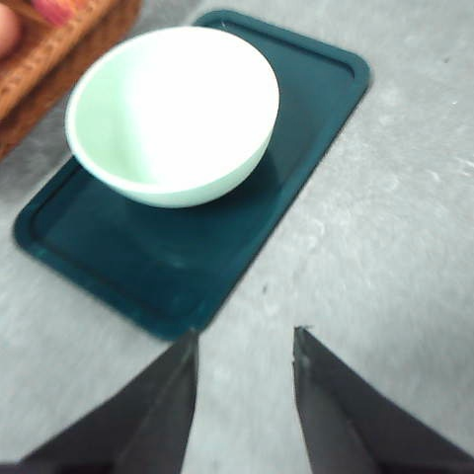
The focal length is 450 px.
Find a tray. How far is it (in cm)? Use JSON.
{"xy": [164, 266], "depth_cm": 29.9}
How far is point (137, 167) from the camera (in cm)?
31.7
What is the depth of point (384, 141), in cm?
33.1
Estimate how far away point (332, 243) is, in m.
0.299
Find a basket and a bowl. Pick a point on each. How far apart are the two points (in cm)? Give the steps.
Basket: at (35, 76), depth: about 31.3 cm
Bowl: at (171, 116), depth: about 33.3 cm
Difference across the image: about 9.4 cm
Depth difference = 33.3 - 31.3 = 2.0 cm
Straight-line distance = sqrt(difference across the image^2 + depth difference^2) = sqrt(9.4^2 + 2.0^2) = 9.6 cm
